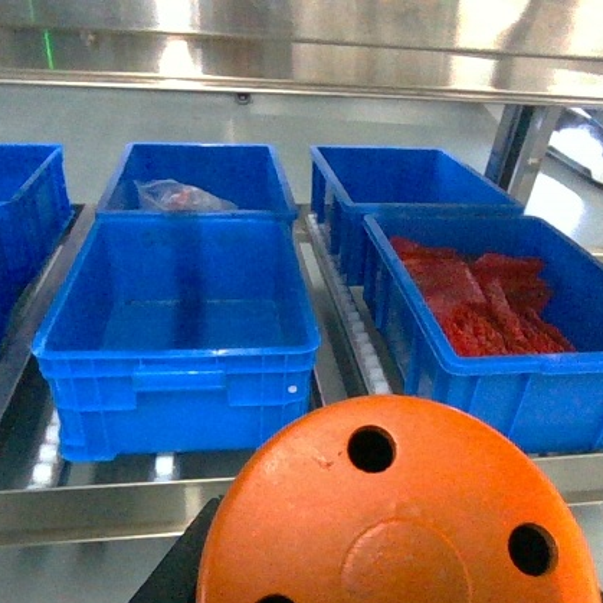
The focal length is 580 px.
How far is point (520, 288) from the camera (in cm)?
103.1
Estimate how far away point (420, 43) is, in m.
0.406
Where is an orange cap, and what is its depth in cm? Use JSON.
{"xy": [399, 553], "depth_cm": 6.5}
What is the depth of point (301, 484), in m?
0.068
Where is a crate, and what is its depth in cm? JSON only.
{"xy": [526, 324], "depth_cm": 94.1}
